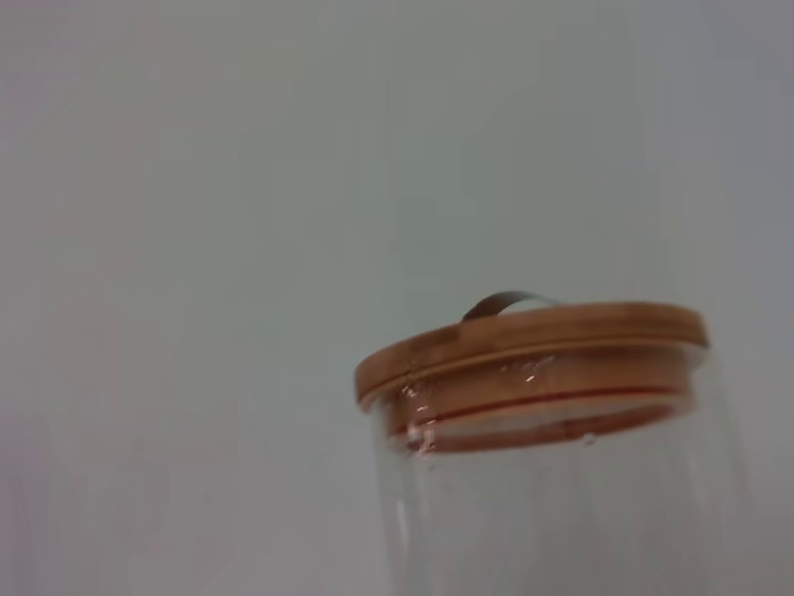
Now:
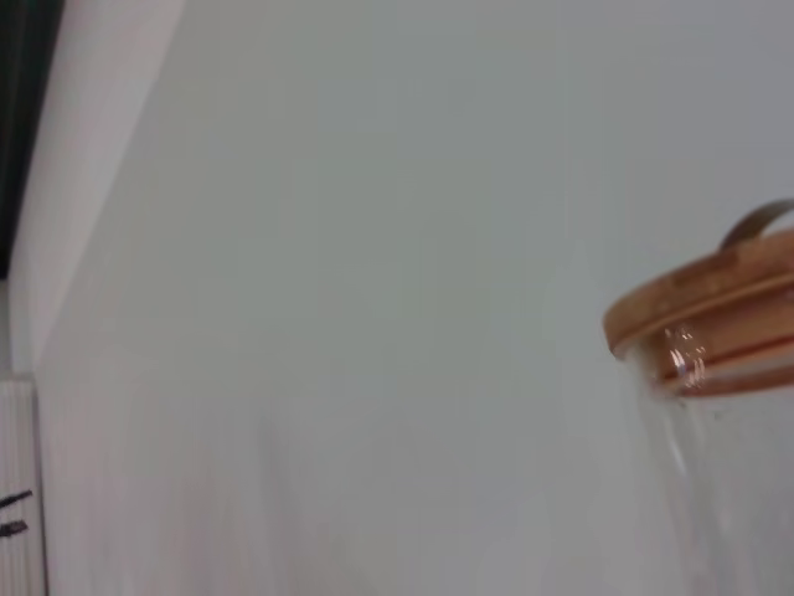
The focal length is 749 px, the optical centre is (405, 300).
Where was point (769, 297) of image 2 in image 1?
[480, 370]
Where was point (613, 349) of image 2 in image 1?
[360, 401]
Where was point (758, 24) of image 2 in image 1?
[523, 135]
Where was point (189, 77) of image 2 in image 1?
out of view
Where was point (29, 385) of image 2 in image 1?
out of view
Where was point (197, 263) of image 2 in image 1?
out of view
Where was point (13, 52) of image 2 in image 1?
out of view
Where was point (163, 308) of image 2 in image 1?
out of view
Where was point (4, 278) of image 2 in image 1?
out of view
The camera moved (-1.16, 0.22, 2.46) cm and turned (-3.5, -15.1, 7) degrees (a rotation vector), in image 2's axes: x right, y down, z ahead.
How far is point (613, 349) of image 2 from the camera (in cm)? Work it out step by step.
Match in image 1: (360, 401)
Lens distortion: small
With the camera's turn undone = (360, 401) rotated by (3.5, 15.1, -7) degrees = (569, 349)
Parallax in x = 569 - 613 = -44 px
Pixels from centre = 569 - 405 = 164 px
Depth = (focal length * move right - pixels from centre * move ahead) / parallax = (749 * (-1.16) - 164 * 2.46) / (-44) = (-868.84 - 403.44) / (-44) = -1272.28 / (-44) = 28.9 cm
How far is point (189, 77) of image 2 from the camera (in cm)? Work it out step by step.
Match in image 1: out of view, so can't triangulate
Estimated depth: about 162.1 cm
